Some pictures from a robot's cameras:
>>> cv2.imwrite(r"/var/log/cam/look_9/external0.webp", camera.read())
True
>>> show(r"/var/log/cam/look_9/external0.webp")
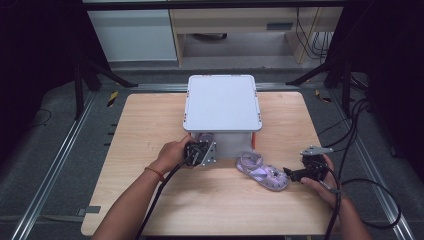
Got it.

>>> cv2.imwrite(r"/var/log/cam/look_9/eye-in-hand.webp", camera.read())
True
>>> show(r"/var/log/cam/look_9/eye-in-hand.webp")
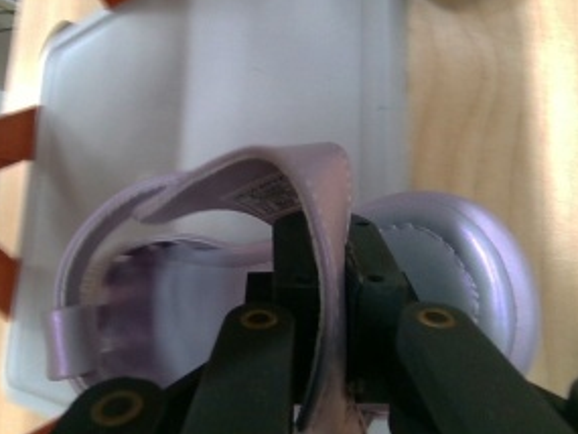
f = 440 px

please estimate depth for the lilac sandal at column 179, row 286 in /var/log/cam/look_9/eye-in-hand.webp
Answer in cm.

Approx. 16.3 cm.

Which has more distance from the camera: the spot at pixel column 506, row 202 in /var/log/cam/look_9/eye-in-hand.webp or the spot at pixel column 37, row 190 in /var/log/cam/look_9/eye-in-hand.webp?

The spot at pixel column 37, row 190 in /var/log/cam/look_9/eye-in-hand.webp.

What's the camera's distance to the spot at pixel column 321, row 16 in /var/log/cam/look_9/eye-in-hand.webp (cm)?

Approx. 18.0 cm.

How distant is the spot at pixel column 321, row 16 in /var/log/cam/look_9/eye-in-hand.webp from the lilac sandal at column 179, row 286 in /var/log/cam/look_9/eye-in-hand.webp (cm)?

Approx. 12.1 cm.

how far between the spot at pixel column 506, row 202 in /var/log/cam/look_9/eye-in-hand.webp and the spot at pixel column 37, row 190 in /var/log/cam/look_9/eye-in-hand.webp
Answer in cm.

Approx. 29.1 cm.

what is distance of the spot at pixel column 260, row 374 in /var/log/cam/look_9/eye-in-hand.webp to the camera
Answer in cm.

Approx. 6.1 cm.

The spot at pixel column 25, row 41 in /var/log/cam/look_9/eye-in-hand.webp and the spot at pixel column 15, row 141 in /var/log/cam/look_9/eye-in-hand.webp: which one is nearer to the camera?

The spot at pixel column 15, row 141 in /var/log/cam/look_9/eye-in-hand.webp.

